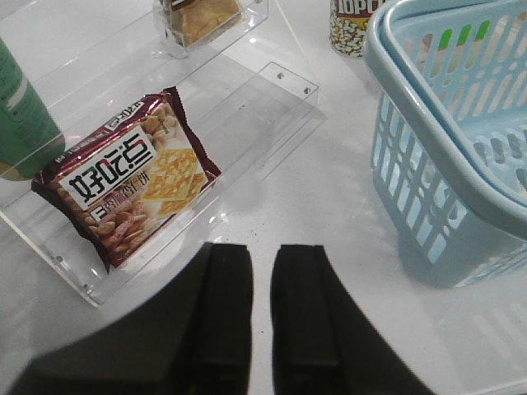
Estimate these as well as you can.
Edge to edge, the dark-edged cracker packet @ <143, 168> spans 14cm.
